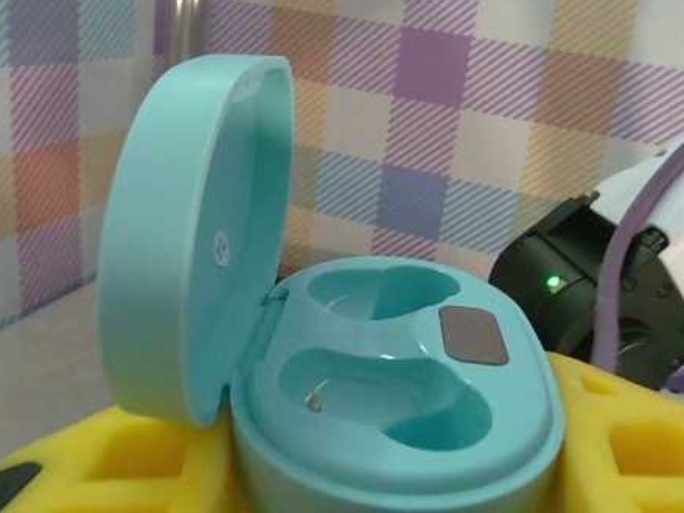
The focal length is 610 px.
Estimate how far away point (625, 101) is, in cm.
69.5
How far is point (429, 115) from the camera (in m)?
0.765
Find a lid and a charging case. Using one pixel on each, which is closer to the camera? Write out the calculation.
Lid: pixel (195, 218), depth ≈ 5.5 cm
Charging case: pixel (386, 383), depth ≈ 7.5 cm
Depths: 5.5 < 7.5
Closer: lid
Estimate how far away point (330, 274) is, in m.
0.098
